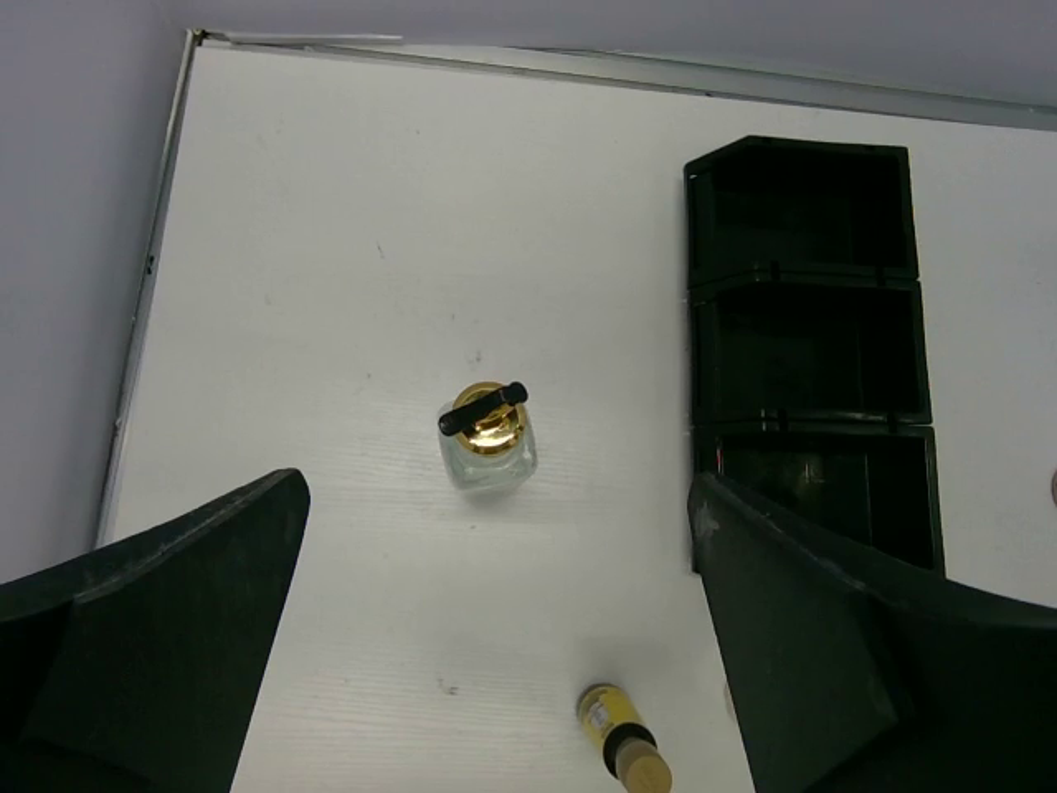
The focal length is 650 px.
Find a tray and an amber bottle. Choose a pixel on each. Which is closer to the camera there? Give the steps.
Tray: at (810, 331), depth ~ 58.9 cm
Amber bottle: at (623, 739), depth ~ 40.6 cm
Depths: 40.6 < 58.9
Answer: amber bottle
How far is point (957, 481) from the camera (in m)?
0.57
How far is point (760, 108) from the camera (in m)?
0.63
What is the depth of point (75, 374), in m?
0.52
